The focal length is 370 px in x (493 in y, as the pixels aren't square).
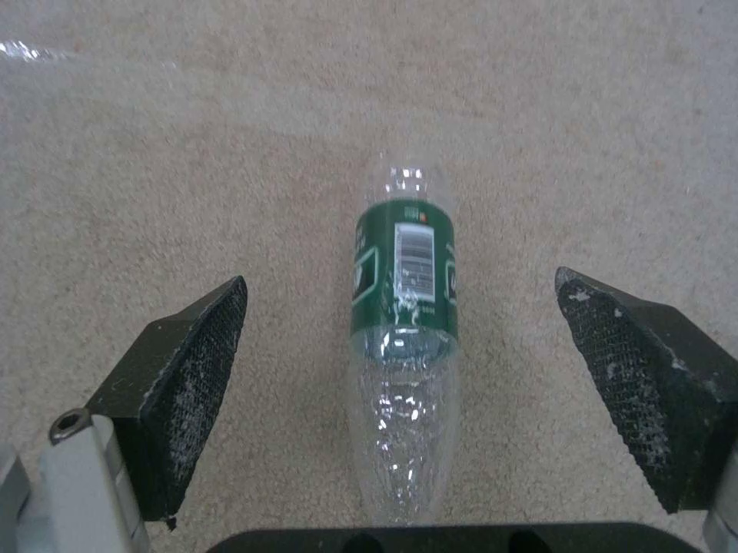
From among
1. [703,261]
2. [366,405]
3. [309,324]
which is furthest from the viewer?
[703,261]

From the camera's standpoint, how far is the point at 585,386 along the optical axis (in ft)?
0.76

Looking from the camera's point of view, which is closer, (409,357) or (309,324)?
(409,357)

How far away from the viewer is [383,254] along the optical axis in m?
0.19

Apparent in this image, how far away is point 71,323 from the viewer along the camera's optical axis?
207 mm

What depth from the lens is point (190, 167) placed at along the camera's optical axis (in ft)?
0.81

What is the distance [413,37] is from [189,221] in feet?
0.68

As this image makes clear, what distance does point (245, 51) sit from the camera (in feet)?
0.93

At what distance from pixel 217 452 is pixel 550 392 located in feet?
0.63

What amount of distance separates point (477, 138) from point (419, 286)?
0.464ft

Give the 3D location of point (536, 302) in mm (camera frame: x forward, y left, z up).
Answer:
(246, -109, -12)

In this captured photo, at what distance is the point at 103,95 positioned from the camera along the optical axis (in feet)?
0.84

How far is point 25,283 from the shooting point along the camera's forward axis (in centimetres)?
21.1

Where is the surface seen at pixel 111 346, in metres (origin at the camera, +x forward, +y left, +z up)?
(0.205, 0.143, -0.028)

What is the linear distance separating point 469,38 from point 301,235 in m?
0.20

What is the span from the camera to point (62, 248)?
0.22 metres

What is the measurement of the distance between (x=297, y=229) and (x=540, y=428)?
0.17 m

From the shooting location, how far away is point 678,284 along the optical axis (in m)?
0.26

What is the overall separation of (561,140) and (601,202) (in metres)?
0.05

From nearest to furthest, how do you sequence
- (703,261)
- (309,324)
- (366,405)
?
(366,405), (309,324), (703,261)

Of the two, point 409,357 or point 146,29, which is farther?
point 146,29

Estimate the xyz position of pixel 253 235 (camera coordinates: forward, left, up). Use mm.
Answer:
(239, 75, 20)

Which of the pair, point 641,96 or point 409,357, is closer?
point 409,357
